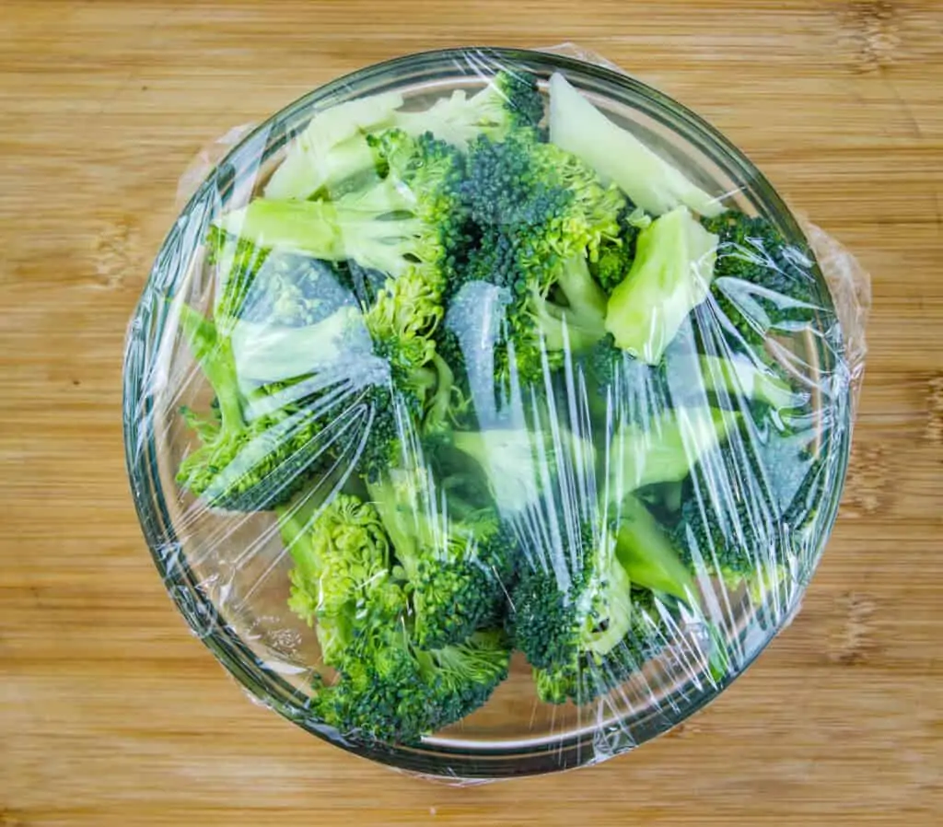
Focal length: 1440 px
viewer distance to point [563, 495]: 398 mm.
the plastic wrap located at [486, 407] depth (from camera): 392 mm.
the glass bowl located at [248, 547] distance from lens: 421 mm.
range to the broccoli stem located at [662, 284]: 381 mm.
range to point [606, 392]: 392 mm.
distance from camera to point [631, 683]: 429 mm.
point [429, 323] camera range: 388 mm.
